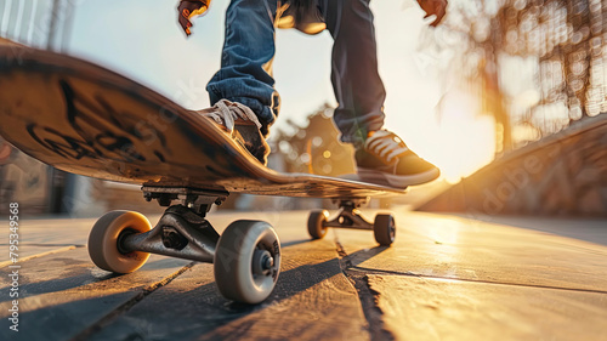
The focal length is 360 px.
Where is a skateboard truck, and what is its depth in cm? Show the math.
Location: (191, 242)
Endpoints: (96, 222), (278, 261)
Size in the image = sqrt((278 - 96)^2 + (261 - 222)^2) = 186 px
Actual size ≈ 18.6 cm
Depth = focal length * actual size / size in the image = 360 * 18.6 / 186 = 36.0 cm
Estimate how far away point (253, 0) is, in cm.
49.9
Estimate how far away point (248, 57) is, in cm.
47.1
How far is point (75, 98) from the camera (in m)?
0.256
